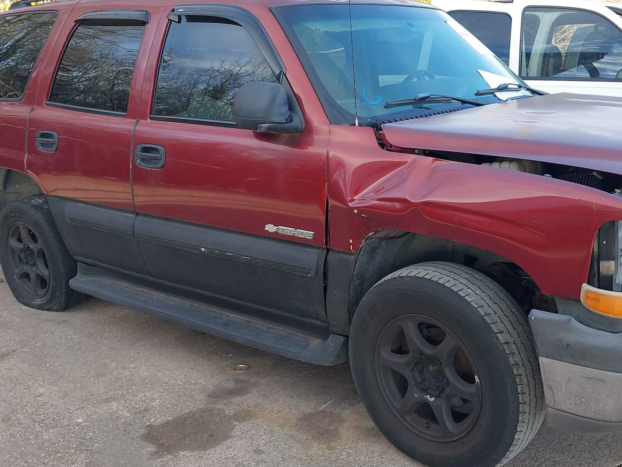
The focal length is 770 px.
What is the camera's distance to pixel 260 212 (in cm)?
352

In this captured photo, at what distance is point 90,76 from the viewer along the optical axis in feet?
14.4

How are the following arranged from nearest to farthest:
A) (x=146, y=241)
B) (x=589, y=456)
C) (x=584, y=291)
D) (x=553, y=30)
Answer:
(x=584, y=291)
(x=589, y=456)
(x=146, y=241)
(x=553, y=30)

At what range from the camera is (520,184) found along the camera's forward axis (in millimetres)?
2651

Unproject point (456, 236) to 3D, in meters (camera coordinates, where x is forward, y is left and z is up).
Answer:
(2.82, -0.54, -0.01)

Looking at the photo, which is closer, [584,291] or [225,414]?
[584,291]

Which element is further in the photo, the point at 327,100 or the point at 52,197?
the point at 52,197

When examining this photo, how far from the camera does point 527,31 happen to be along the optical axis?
643cm

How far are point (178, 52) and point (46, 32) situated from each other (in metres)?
1.31

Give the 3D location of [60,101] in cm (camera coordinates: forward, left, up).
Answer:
(456, 143, 76)

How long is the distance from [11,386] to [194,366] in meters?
0.90

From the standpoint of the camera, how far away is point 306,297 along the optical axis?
3451mm

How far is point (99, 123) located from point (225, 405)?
1.65 metres

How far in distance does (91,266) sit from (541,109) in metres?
2.76

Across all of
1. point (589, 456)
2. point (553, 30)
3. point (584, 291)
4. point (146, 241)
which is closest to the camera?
point (584, 291)

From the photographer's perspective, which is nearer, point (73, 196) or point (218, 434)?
point (218, 434)

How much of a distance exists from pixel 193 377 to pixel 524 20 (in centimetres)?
425

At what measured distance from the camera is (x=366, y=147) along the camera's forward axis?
3.13 metres

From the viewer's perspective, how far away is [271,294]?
142 inches

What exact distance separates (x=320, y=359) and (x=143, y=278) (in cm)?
136

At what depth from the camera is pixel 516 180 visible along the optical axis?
2667mm

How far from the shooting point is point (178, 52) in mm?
3893

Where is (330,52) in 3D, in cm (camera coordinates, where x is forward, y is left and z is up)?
(351, -9, 82)
